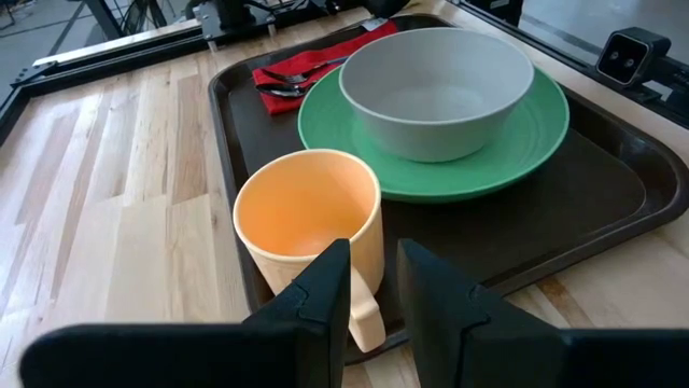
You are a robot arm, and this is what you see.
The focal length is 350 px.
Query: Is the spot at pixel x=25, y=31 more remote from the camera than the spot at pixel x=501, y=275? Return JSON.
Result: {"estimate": true}
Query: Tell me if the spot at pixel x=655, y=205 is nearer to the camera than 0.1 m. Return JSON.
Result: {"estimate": false}
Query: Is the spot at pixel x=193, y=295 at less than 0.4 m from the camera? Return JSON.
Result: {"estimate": true}
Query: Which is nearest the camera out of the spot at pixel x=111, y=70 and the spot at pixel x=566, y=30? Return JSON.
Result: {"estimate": "spot at pixel x=111, y=70"}
